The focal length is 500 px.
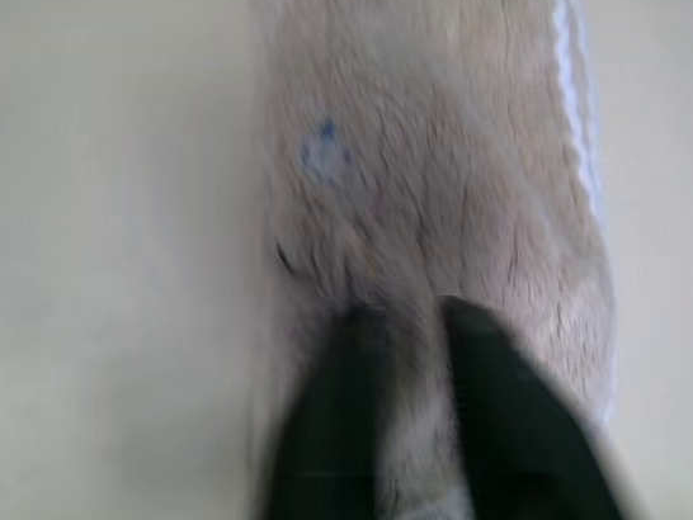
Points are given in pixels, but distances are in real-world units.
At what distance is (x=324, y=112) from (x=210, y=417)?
64mm

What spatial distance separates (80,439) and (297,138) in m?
0.07

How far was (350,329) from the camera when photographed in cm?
8.1

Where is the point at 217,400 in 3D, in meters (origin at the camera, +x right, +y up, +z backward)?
(-0.026, -0.028, -0.099)

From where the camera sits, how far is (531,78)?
0.13 metres

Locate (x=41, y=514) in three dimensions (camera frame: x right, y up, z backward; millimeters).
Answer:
(-52, -44, -85)

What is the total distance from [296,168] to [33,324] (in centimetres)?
5.5

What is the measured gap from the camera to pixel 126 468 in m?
0.09

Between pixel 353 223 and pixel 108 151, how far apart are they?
0.05m

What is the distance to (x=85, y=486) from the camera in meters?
0.09

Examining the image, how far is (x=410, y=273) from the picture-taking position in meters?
0.10

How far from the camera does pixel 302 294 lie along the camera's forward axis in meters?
0.10

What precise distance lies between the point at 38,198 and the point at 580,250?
0.394 ft

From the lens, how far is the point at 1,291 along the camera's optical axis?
8.8 cm

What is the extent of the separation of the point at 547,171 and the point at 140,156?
9.3 centimetres

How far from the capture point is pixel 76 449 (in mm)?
89

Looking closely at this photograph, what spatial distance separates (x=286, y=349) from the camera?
0.316 ft

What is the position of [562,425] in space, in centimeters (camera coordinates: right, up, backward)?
(2.9, -2.2, -6.5)
